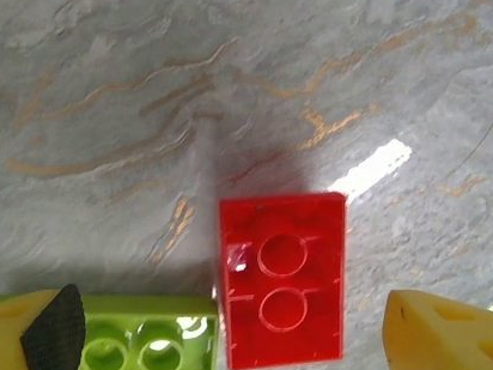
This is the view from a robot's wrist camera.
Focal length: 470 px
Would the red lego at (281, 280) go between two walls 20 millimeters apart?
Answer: No.
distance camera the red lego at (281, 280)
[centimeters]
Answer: About 12.2 centimeters from the camera.
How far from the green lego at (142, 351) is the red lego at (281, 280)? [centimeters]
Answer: 4.5 centimeters or so.
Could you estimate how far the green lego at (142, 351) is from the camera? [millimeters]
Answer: Maybe 132 millimeters.
